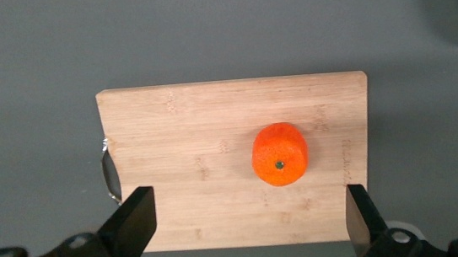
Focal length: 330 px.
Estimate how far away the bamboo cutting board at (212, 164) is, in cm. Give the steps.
Actual size ≈ 32.5 cm
Opposite edges: (117, 171), (366, 154)
Size in the image = √((366 - 117)² + (171 - 154)²) = 250 px
Distance = focal length · actual size / size in the image = 330 · 32.5 / 250 = 42.9 cm
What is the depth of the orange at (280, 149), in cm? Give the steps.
Actual size ≈ 7.1 cm
Opposite edges: (280, 123), (280, 185)
Size in the image = 185 - 123 = 62 px
Distance = focal length · actual size / size in the image = 330 · 7.1 / 62 = 37.8 cm
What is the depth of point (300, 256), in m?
0.477
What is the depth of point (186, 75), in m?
0.405
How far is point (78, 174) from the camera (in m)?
0.442
